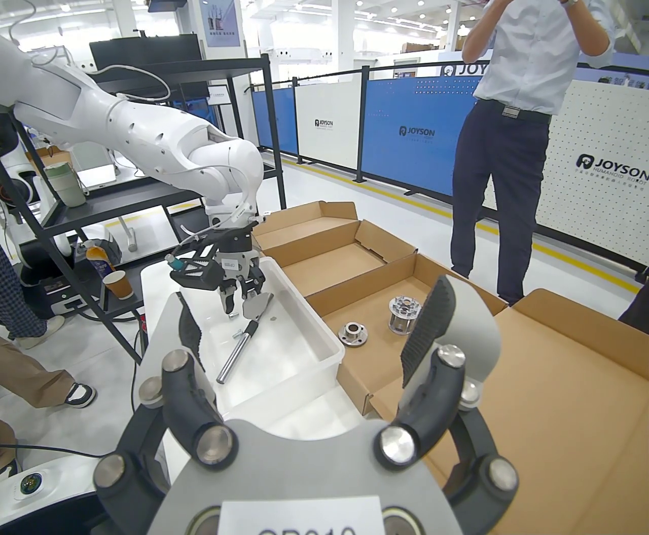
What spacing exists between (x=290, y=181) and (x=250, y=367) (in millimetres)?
3032

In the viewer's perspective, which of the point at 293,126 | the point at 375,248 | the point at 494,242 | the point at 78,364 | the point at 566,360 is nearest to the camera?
the point at 566,360

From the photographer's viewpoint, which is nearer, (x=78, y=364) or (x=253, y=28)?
(x=78, y=364)

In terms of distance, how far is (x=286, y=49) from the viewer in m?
3.89

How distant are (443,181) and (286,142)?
2611 millimetres

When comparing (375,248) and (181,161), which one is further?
(375,248)

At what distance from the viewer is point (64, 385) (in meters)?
0.92

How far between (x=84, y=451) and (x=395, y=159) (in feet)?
9.43

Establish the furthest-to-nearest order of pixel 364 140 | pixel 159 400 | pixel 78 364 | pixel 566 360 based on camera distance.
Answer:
pixel 364 140, pixel 78 364, pixel 566 360, pixel 159 400

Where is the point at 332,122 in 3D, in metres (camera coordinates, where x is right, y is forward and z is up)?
(0.175, 2.888, 1.719)

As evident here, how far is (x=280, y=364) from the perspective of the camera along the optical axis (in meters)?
0.41

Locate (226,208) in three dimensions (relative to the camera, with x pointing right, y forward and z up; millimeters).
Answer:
(-140, 372, 85)

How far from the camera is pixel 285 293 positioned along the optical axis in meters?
0.49

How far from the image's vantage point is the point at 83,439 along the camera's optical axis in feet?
2.70

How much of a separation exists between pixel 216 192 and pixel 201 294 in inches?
11.17

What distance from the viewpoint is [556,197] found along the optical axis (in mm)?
1529

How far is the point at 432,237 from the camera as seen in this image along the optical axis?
1.86m

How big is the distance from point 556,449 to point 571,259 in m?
1.95

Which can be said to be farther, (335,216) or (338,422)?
(335,216)

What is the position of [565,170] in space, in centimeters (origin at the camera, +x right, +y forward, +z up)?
(158.7, 143.2, 60.8)

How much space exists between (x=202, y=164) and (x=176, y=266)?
15.3cm

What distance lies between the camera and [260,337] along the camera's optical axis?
0.46 meters

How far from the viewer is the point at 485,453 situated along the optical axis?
0.07 m
